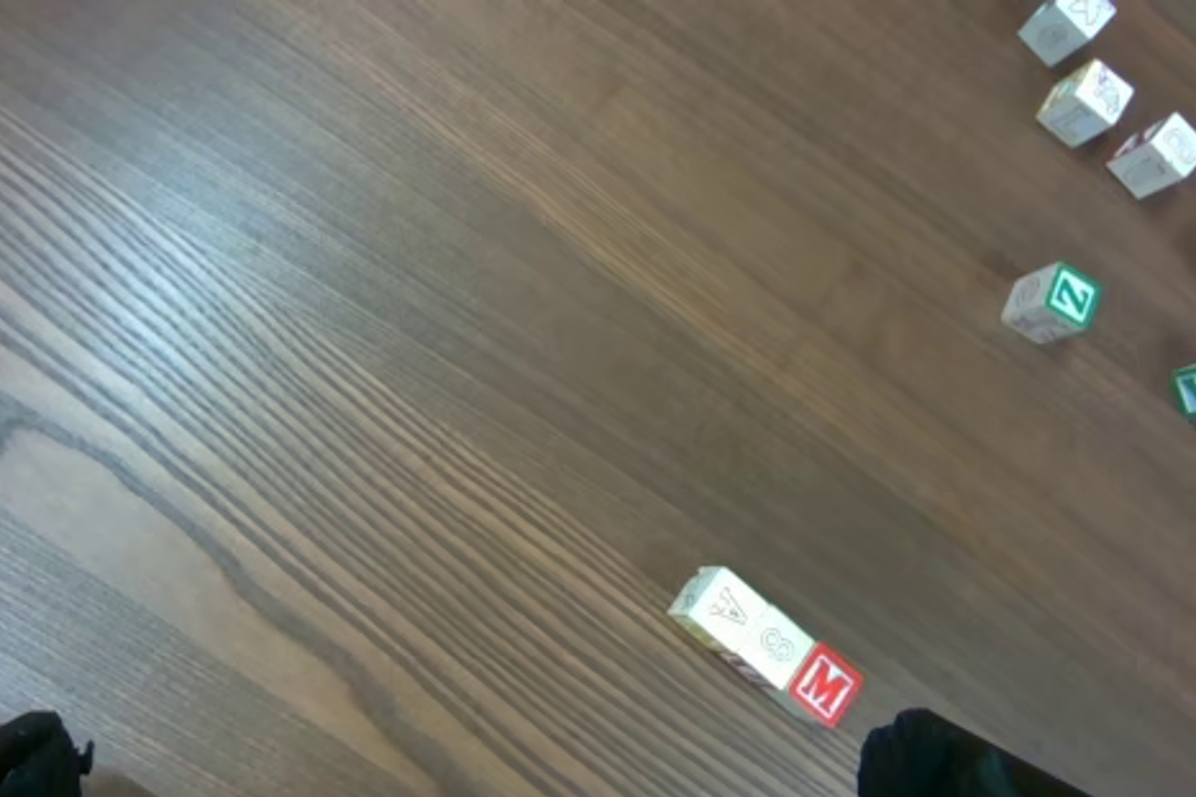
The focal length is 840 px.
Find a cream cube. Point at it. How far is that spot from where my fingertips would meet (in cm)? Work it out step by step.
Where the fingertips would meet: at (474, 757), depth ≈ 9.5 cm
Cream cube: at (1087, 101), depth ≈ 48.3 cm
Ahead = object depth - fingertip depth = 48.3 - 9.5 = 38.8 cm
Right of the fingertips ≈ 35.6 cm
Down from the fingertips ≈ -24.6 cm
Distance = √(ahead² + right² + down²) = √(38.8² + 35.6² + (-24.6)²) = 58.1 cm
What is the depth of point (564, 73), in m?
0.45
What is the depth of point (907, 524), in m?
0.45
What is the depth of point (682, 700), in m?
0.41
